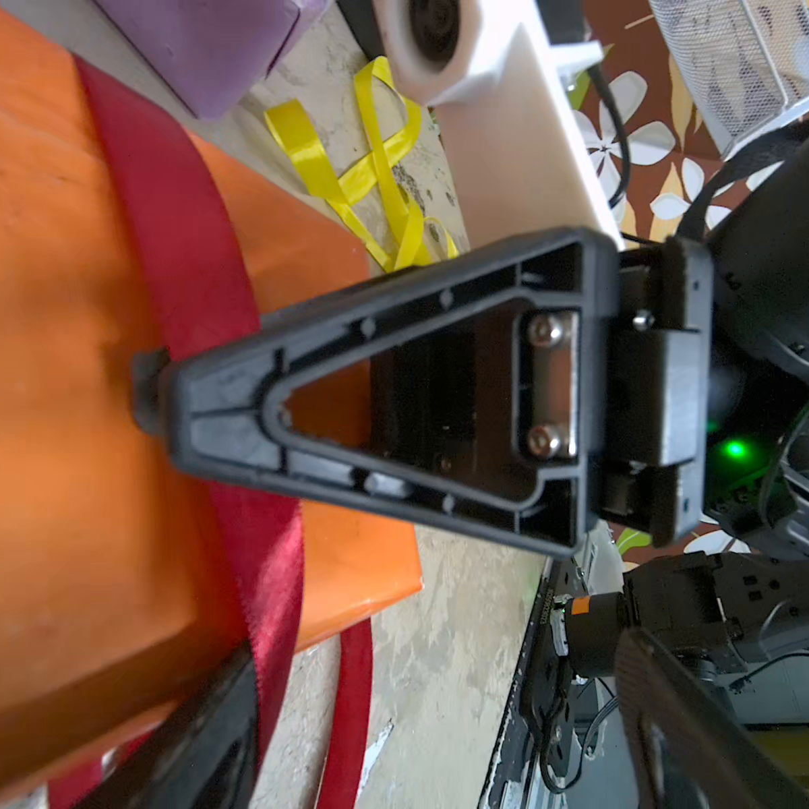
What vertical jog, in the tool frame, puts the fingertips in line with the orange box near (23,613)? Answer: up by 1.2 in
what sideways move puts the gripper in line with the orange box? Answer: left by 2.6 in
